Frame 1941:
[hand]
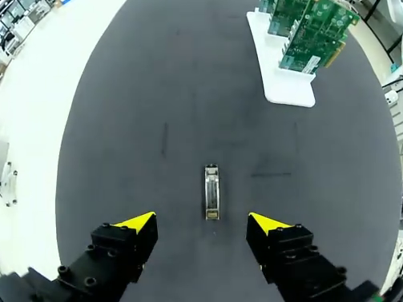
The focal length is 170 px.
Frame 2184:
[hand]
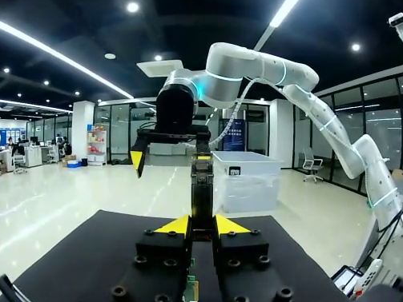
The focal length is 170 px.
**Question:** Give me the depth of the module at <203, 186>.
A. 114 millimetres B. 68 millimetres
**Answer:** A

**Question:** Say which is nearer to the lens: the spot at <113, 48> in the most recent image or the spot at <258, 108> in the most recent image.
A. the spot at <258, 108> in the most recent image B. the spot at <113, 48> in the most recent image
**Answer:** B

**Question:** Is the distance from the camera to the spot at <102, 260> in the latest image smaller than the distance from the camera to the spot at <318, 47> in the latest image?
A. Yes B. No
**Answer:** A

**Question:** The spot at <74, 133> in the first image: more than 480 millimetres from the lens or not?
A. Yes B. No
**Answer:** B

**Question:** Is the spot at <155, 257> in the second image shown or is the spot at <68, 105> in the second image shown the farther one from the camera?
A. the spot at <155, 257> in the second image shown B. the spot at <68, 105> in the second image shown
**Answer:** B

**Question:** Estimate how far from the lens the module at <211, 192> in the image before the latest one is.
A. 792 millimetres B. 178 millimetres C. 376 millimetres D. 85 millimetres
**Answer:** B

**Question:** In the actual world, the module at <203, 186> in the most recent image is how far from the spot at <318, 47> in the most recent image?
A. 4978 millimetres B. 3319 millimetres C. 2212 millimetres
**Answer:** B

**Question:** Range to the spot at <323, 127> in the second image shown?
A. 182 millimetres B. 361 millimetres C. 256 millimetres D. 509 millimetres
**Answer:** D

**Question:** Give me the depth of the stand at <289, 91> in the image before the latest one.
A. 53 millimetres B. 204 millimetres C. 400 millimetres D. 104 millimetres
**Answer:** B

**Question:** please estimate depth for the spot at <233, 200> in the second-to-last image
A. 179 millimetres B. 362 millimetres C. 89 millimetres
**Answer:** A

